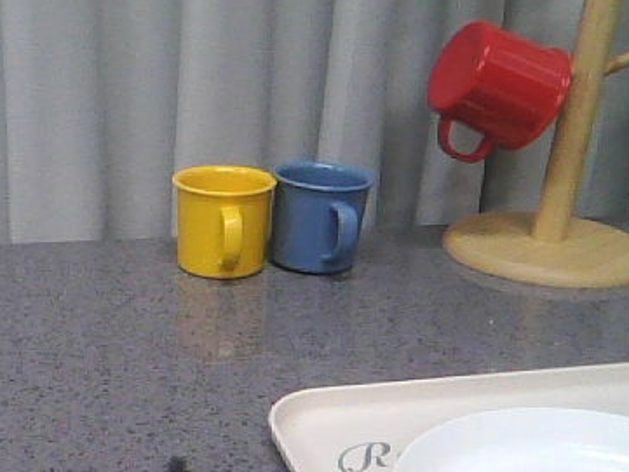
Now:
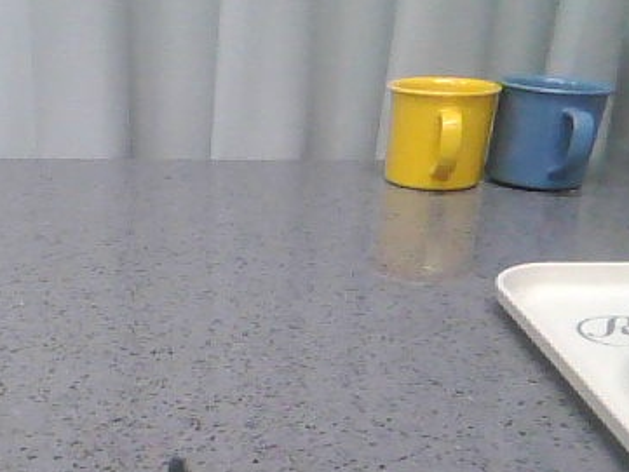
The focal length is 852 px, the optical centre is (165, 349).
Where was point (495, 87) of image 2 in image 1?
[270, 182]
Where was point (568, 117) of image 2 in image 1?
[334, 212]
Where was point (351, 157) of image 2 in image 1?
[147, 236]
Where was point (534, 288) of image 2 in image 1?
[303, 416]
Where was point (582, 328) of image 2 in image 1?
[343, 461]
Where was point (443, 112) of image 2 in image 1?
[224, 210]
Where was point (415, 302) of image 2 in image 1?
[200, 437]
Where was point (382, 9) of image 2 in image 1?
[165, 96]
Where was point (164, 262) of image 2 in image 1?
out of view
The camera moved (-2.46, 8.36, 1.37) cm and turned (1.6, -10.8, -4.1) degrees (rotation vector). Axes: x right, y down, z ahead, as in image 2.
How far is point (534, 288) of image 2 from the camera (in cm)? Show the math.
Same point in image 1: (303, 416)
Lens distortion: small
With the camera's turn undone = (303, 416) rotated by (-1.6, 10.8, 4.1) degrees = (469, 460)
Shift in y = 460 - 288 = 172 px
Pixels from centre = 460 - 349 = 111 px
Depth = (focal length * move down - pixels from centre * move ahead) / shift = (852 * 8.36 - 111 * 1.37) / 172 = (7122.72 - 152.07) / 172 = 6970.65 / 172 = 40.5 cm
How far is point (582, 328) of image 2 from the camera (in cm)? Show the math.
Same point in image 1: (343, 461)
Lens distortion: small
With the camera's turn undone = (343, 461) rotated by (-1.6, 10.8, 4.1) degrees = (511, 512)
Shift in y = 512 - 328 = 184 px
Pixels from centre = 512 - 349 = 163 px
Depth = (focal length * move down - pixels from centre * move ahead) / shift = (852 * 8.36 - 163 * 1.37) / 184 = (7122.72 - 223.31) / 184 = 6899.41 / 184 = 37.5 cm
